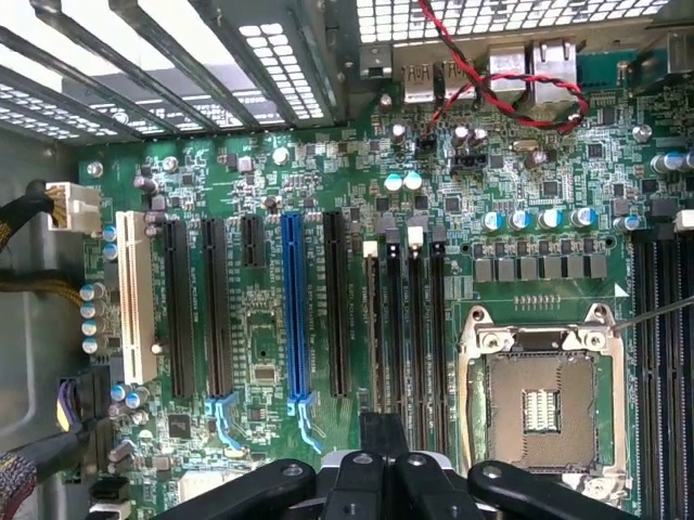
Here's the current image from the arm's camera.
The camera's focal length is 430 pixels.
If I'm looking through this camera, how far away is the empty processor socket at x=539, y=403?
Roughly 20.4 centimetres.
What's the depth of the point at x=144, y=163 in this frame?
Roughly 22.2 centimetres.
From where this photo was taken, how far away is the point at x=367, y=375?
Roughly 21.3 centimetres.
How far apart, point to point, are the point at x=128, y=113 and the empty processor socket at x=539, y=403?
Roughly 23.1 centimetres.
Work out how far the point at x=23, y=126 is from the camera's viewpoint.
Roughly 18.9 centimetres.
